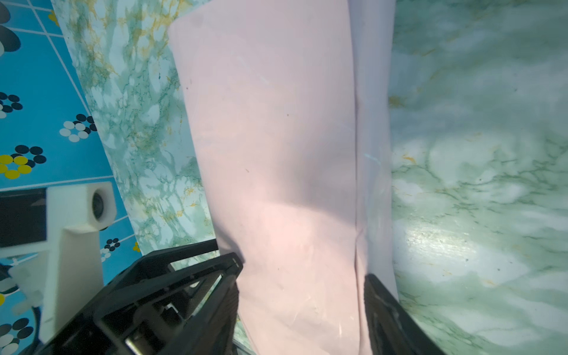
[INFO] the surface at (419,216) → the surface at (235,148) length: 14.8 centimetres.
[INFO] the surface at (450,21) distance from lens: 12.0 centimetres.
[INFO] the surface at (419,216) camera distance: 15.9 centimetres.
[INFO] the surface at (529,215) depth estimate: 12.5 centimetres.
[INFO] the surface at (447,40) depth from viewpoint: 12.3 centimetres.
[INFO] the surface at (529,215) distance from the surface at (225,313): 18.4 centimetres.
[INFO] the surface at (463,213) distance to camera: 14.3 centimetres.
